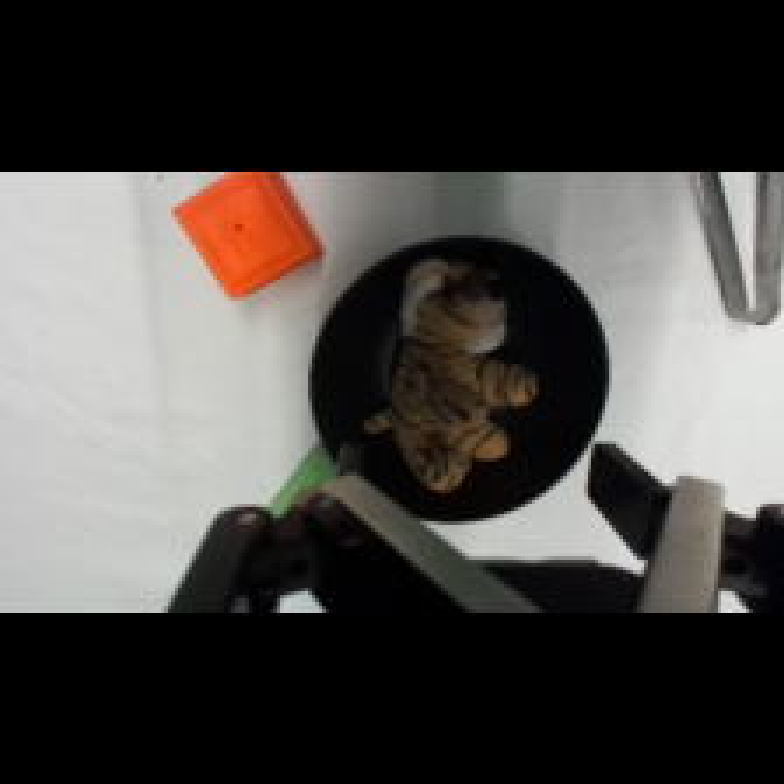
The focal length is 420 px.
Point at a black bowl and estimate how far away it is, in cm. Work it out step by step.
Location: (558, 334)
Endpoints: (347, 290), (576, 457)
Size in pixels = √((576 − 347)² + (457 − 290)²) = 283 px
True size ≈ 17.5 cm
Distance from the camera = focal length × true size ÷ size in pixels = 420 × 17.5 ÷ 283 = 26.0 cm
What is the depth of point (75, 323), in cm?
29.6
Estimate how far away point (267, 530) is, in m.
0.100
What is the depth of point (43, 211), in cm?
27.4
